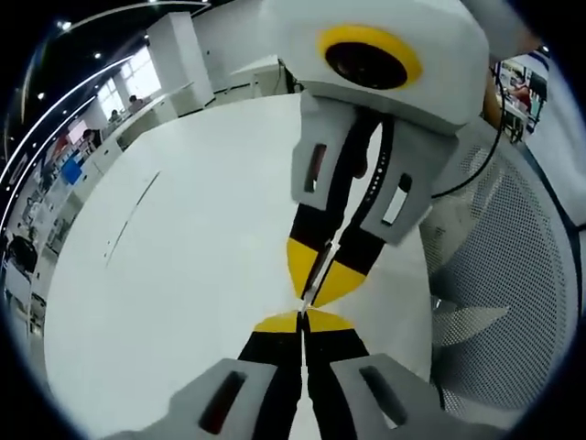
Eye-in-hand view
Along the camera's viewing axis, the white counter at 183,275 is 23.5 centimeters out.
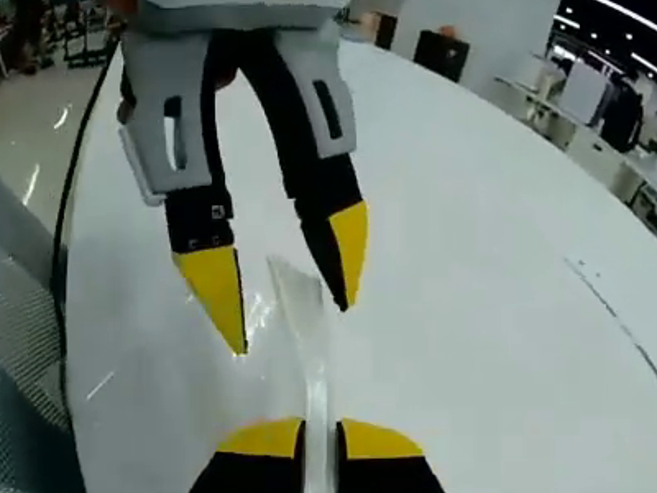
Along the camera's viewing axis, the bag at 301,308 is 26.8 centimeters out.
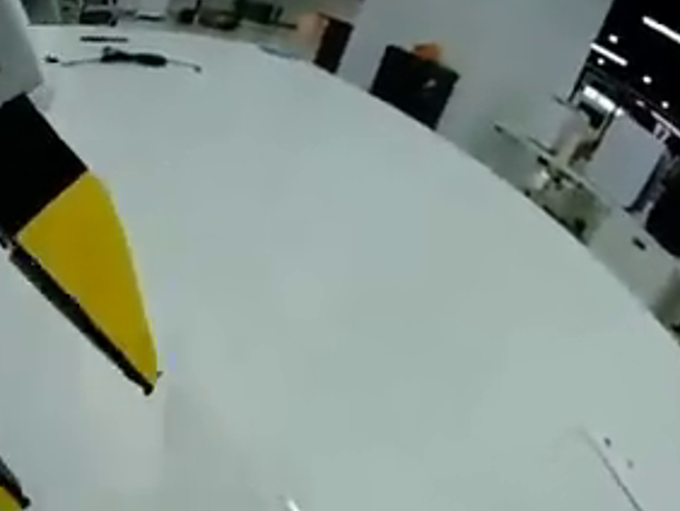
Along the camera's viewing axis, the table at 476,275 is 59.9 centimeters out.
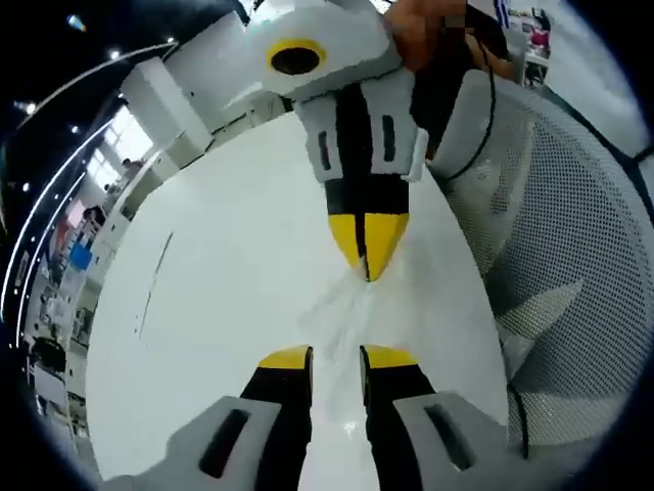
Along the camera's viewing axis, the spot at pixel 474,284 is 18.4 centimeters out.
